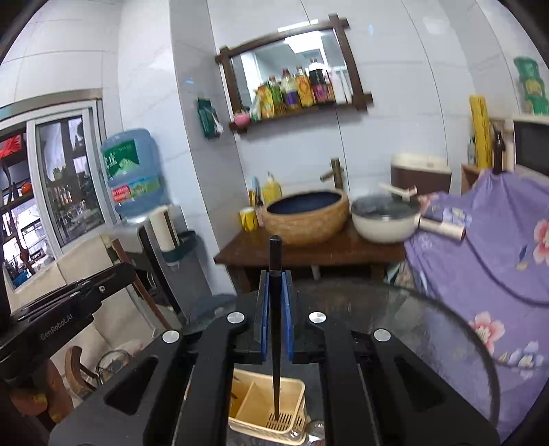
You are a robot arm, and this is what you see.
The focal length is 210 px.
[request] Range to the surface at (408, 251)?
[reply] About 0.625 metres.
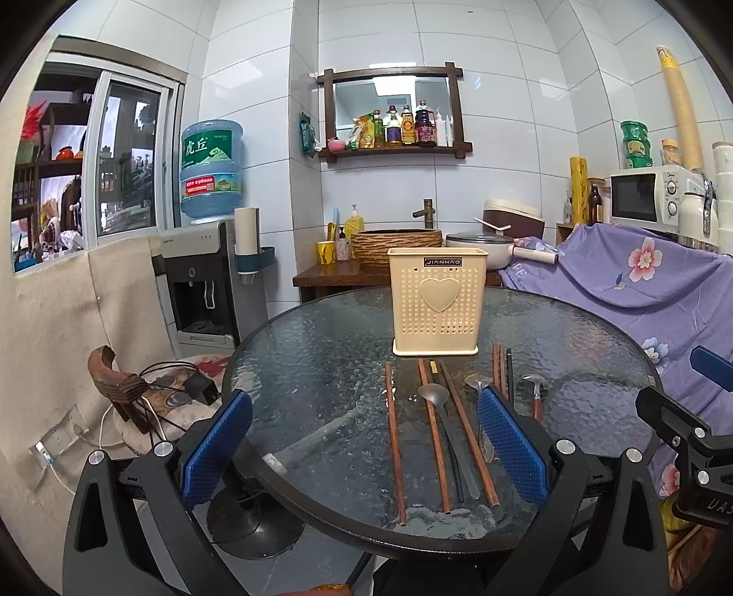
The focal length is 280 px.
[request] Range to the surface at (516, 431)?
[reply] About 0.077 metres.
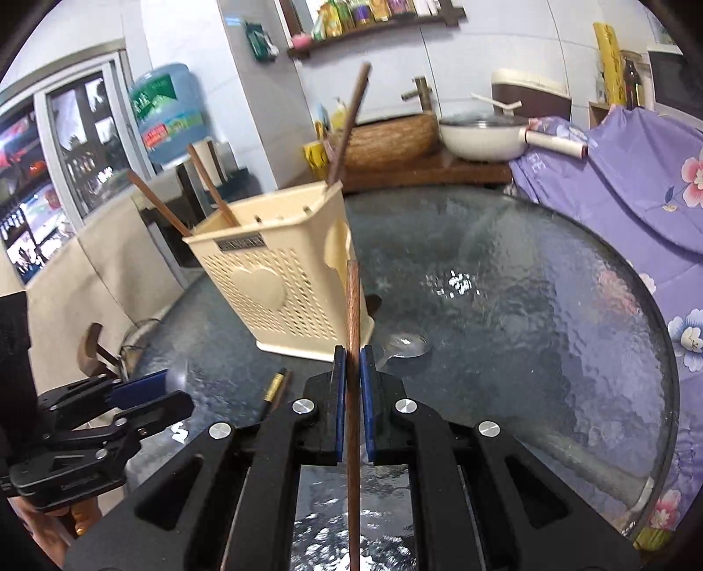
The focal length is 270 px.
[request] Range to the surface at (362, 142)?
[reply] About 0.718 metres.
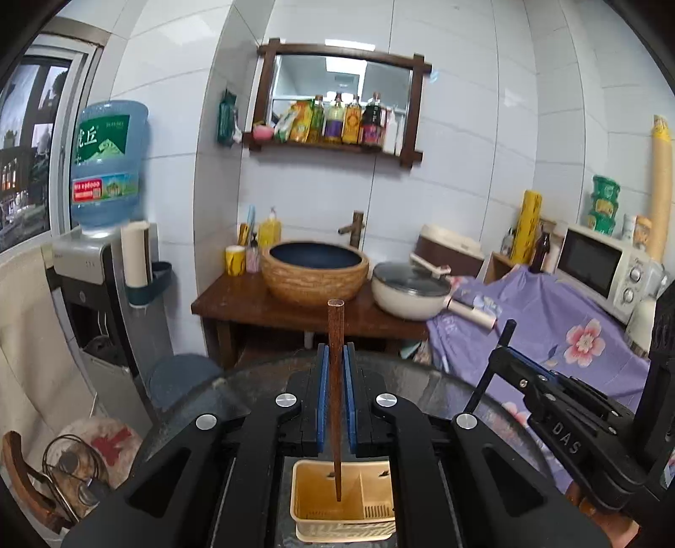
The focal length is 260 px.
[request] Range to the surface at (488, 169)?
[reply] About 1.028 metres.
